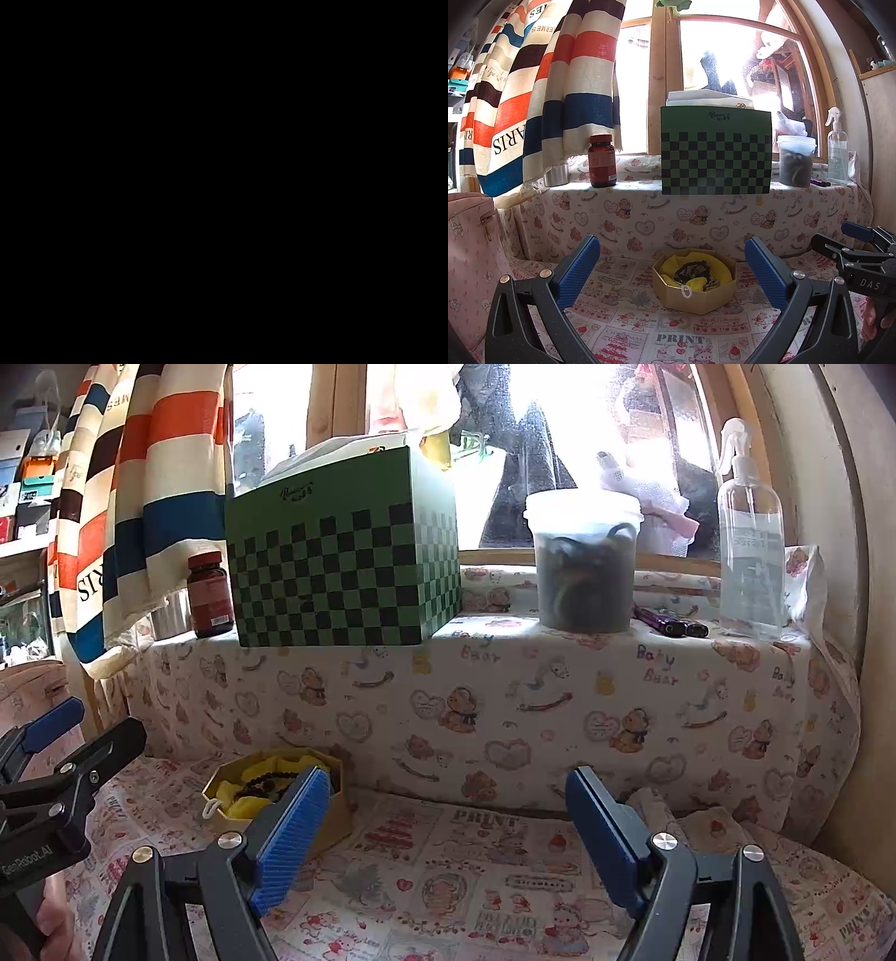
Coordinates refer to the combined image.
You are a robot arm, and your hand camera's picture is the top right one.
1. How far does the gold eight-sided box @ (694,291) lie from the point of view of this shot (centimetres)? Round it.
17 cm
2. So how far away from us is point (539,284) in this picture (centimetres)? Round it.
5 cm
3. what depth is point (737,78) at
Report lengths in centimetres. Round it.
70 cm
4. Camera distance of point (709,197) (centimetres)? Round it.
28 cm
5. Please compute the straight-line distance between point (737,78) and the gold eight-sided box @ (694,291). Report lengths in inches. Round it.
36 in
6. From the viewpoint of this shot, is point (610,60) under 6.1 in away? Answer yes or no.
No
